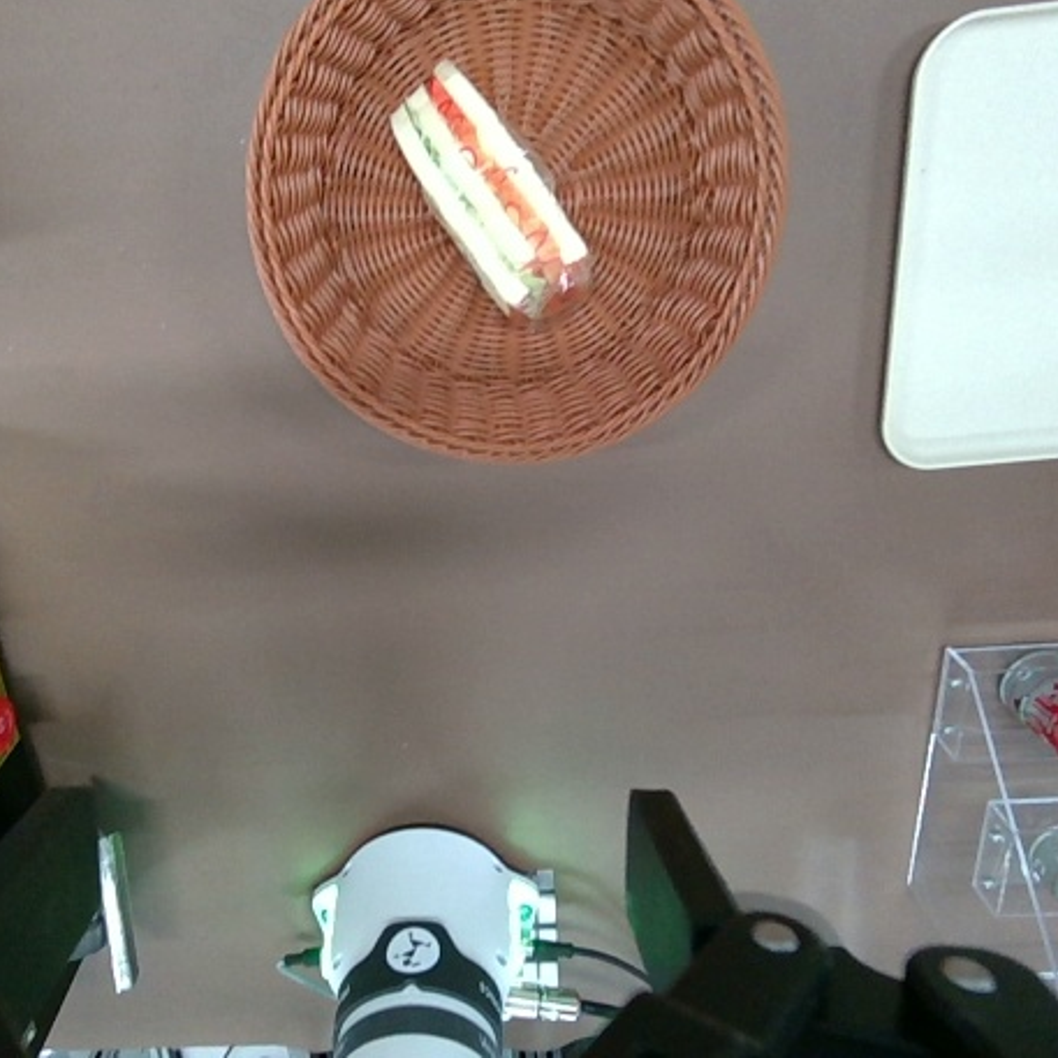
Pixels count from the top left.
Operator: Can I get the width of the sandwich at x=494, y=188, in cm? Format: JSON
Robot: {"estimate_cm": 5.3}
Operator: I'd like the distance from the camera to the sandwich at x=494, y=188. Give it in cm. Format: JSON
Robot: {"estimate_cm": 44.6}
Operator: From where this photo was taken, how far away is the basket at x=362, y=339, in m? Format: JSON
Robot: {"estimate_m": 0.551}
